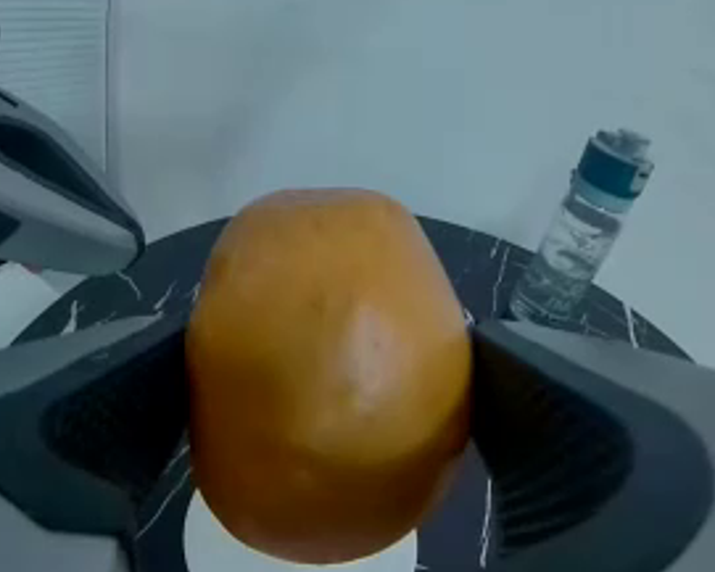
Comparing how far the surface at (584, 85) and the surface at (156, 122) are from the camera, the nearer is the surface at (584, 85).
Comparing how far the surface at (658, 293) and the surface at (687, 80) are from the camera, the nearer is the surface at (687, 80).
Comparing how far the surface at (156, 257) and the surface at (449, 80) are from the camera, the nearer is the surface at (156, 257).
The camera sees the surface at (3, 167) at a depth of 126 mm.
